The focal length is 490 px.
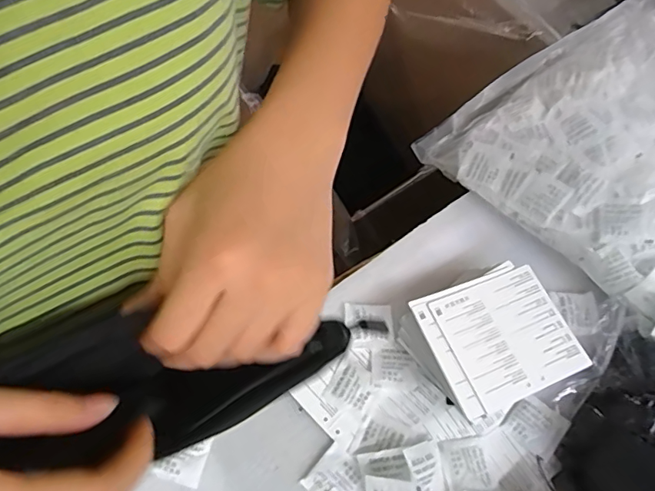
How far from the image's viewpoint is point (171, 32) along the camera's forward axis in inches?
7.31

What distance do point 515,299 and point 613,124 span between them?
0.629ft

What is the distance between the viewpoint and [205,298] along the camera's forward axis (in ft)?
0.66

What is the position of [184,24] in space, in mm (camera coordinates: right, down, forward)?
(-56, -86, 189)

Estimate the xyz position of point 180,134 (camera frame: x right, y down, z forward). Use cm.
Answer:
(-6.2, -4.7, 20.4)

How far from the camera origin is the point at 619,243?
1.392 feet

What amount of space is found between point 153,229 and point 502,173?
13.50 inches

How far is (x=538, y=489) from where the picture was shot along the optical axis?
386mm

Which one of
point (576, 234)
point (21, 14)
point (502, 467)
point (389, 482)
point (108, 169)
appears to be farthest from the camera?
point (576, 234)

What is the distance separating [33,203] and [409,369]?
0.31m

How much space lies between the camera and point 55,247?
0.21 metres

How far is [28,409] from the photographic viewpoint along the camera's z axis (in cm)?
19.1

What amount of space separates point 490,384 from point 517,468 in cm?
8.0

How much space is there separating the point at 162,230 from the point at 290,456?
22.3cm

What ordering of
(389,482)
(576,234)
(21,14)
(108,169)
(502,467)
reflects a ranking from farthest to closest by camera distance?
(576,234), (502,467), (389,482), (108,169), (21,14)

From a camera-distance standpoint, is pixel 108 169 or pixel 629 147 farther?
pixel 629 147

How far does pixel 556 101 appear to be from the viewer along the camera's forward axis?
1.611 feet

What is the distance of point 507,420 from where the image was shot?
1.330 feet

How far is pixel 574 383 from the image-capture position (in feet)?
1.38

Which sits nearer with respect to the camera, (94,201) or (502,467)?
(94,201)

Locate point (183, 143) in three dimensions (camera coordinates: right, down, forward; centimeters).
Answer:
(-6.2, -4.4, 20.8)

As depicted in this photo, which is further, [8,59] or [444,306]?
[444,306]

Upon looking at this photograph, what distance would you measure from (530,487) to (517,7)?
2.614 feet
